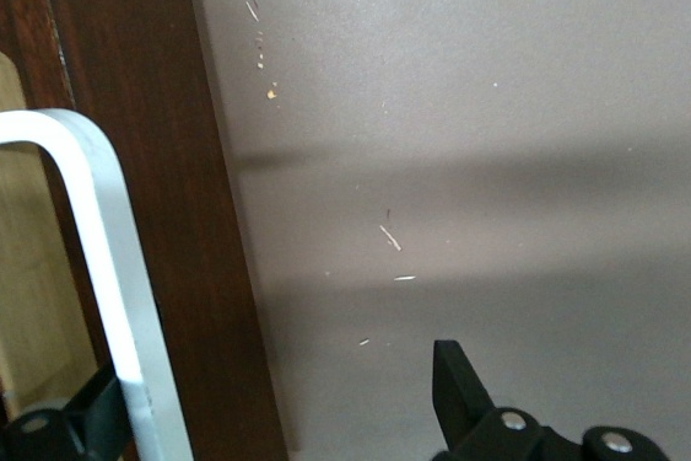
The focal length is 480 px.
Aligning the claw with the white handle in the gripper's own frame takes 51 millimetres to the left and 72 millimetres up.
